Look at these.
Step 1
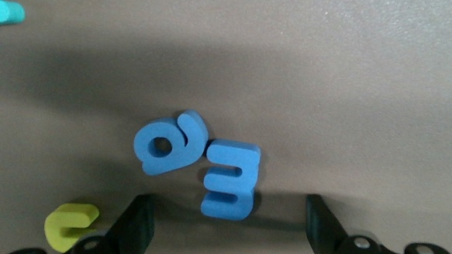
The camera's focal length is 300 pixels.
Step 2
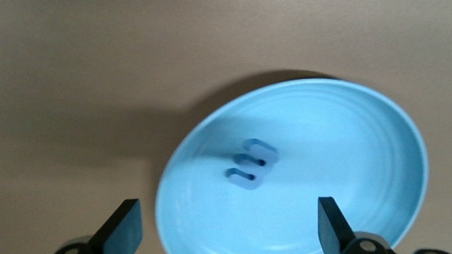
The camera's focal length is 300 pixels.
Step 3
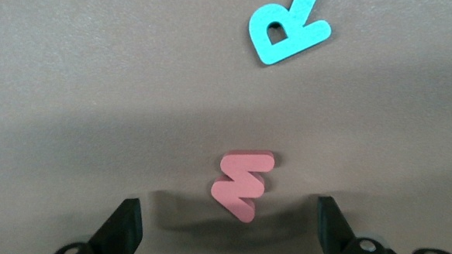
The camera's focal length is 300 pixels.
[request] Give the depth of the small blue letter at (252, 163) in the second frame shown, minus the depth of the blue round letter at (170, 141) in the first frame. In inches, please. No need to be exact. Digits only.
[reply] 3
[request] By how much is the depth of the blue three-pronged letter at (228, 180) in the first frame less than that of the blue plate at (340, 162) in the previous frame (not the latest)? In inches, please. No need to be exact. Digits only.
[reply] 4
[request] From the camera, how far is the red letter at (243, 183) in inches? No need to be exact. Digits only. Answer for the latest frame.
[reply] 6
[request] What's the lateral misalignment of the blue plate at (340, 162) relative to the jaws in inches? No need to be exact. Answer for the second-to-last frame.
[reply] right 3
